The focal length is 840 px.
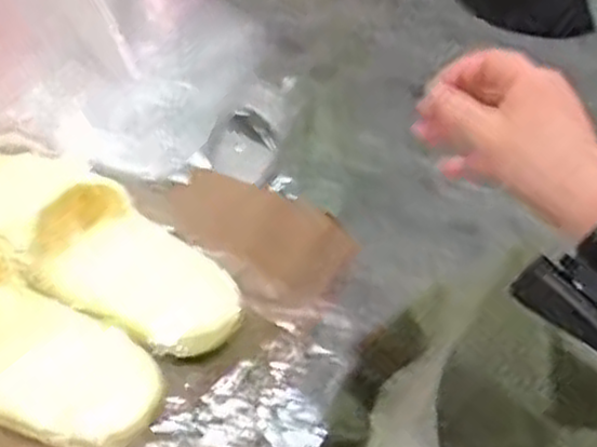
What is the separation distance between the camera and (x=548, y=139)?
48.1 centimetres

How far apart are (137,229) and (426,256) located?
1027 millimetres

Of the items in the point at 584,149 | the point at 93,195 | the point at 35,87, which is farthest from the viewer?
the point at 35,87

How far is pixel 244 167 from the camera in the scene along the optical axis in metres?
1.21

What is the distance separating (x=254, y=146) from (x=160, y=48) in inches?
18.06

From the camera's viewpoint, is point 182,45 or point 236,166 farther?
point 236,166

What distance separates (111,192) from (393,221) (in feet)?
3.41

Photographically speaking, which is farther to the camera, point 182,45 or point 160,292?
point 182,45

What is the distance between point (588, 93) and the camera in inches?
80.61

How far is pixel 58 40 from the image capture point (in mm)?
688

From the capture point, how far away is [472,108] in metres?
0.50

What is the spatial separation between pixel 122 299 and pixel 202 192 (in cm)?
13.1

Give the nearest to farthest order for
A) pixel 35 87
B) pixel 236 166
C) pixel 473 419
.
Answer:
pixel 35 87 < pixel 473 419 < pixel 236 166

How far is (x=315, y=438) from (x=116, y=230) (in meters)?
0.20

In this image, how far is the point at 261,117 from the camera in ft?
3.96

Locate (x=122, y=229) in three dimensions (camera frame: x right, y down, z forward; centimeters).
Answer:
(-12.7, 0.4, 60.3)

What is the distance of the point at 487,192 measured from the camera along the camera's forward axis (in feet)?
1.73

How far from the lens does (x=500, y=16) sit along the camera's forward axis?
220.3 centimetres

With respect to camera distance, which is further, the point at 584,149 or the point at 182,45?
the point at 182,45

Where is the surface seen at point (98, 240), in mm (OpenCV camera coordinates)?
(-143, 12, 596)

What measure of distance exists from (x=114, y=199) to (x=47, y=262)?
6.8 centimetres

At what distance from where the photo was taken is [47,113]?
2.207ft

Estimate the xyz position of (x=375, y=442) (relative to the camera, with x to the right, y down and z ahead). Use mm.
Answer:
(41, 118, 459)
